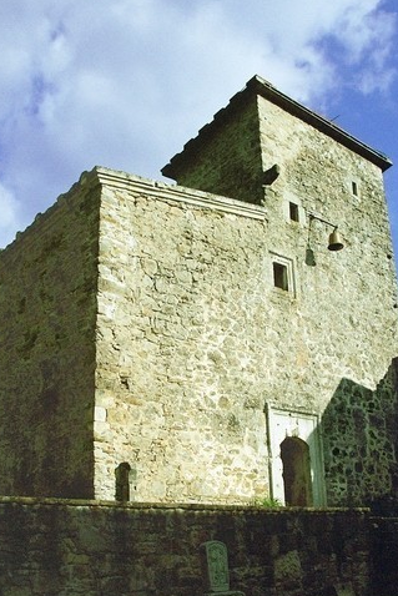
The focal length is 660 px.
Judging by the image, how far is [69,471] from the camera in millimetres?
9628

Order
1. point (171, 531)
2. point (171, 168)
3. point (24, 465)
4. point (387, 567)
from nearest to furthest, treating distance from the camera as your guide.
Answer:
1. point (171, 531)
2. point (387, 567)
3. point (24, 465)
4. point (171, 168)

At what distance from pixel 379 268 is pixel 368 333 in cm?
194

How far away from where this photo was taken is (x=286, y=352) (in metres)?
12.5

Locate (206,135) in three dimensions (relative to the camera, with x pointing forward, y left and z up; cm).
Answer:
(1580, -18, 390)

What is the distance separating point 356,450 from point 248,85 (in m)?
8.14

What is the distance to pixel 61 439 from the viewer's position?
9.97 m

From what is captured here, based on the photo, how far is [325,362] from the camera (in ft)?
43.7

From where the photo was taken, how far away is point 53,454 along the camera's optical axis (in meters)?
10.1

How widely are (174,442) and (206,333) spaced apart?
6.60ft

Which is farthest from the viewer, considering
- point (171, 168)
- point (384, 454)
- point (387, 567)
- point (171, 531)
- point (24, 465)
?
point (171, 168)

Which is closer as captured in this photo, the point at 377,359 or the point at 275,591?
the point at 275,591

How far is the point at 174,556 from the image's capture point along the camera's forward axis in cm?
672

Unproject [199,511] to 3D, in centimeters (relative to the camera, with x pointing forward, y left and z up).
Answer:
(707, 0, -231)

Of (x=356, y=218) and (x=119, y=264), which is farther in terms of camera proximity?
(x=356, y=218)

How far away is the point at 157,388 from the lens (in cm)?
1023

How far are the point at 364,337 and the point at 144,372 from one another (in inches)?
250

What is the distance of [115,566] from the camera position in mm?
6255

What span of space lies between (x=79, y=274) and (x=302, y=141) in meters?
7.03

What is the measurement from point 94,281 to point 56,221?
6.82 feet

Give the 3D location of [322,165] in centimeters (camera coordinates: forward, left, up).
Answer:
(1539, -289, 311)

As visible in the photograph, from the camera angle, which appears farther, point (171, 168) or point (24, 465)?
point (171, 168)

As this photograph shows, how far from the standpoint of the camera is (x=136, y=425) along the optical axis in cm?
979
